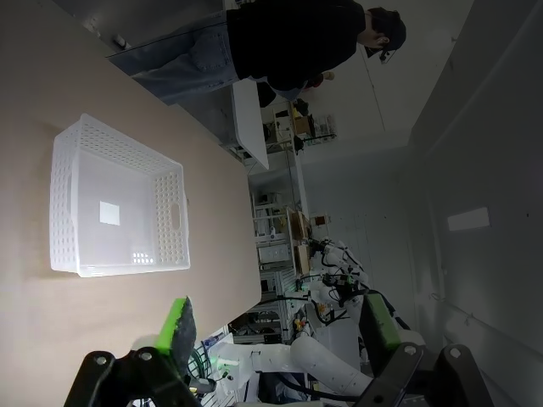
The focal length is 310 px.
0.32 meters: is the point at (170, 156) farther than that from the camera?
Yes
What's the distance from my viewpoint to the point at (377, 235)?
About 4.80 meters.
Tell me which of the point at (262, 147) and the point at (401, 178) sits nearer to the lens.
Looks like the point at (262, 147).
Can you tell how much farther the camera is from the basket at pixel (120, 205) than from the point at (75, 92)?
0.10 meters.
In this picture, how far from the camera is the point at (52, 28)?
Looks like 0.34 meters.
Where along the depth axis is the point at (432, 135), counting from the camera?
That's 3.33 meters.
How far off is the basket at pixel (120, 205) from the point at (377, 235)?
Around 4.76 meters, point to point.
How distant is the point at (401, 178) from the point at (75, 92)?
approx 4.93 meters
